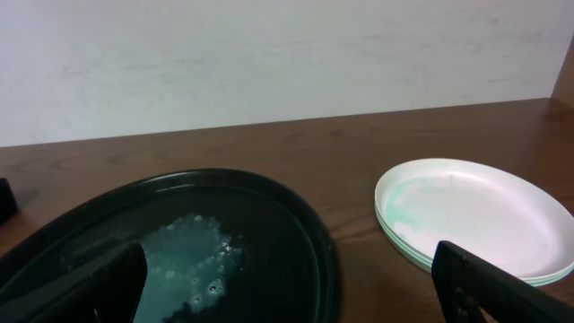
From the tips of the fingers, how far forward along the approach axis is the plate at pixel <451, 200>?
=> Looks like 22.4 cm.
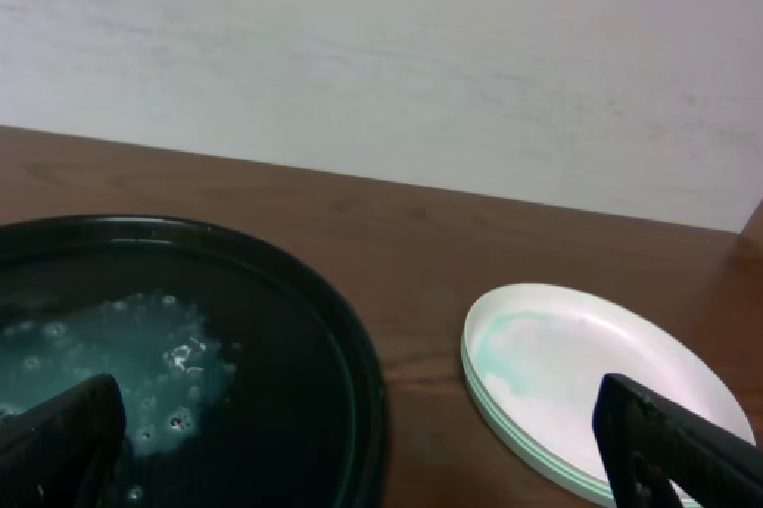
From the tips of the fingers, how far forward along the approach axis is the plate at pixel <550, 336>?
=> Looks like 24.0 cm.
